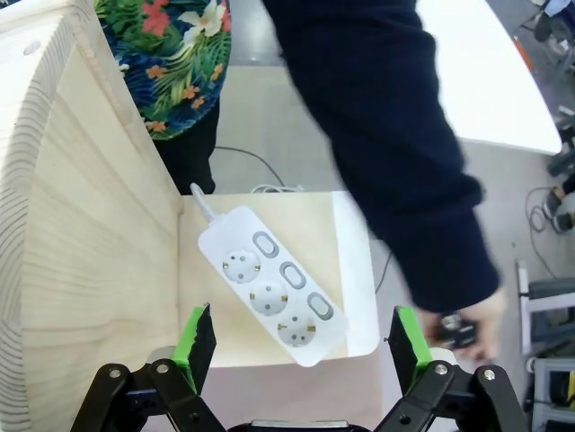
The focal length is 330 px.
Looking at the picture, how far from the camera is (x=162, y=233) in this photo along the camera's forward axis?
0.288 meters

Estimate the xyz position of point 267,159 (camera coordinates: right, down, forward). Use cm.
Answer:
(-9.3, -28.7, 144.5)

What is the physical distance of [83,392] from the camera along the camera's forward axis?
4.40 inches

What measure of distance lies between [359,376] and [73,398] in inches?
14.41

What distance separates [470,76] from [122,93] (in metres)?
0.720

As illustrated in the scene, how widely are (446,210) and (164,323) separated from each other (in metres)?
0.254

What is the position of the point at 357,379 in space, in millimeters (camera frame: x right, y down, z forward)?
(91, 204, 390)

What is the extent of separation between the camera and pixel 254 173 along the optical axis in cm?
142.0

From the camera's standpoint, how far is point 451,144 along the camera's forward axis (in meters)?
0.202

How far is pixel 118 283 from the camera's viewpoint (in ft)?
0.575

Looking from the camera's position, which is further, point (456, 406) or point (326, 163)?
point (326, 163)

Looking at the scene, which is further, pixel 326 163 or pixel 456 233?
pixel 326 163

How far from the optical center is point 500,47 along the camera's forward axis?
0.677 m

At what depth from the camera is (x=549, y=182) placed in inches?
68.15

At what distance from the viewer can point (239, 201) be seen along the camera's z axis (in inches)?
15.09

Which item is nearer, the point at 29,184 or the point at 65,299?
the point at 29,184
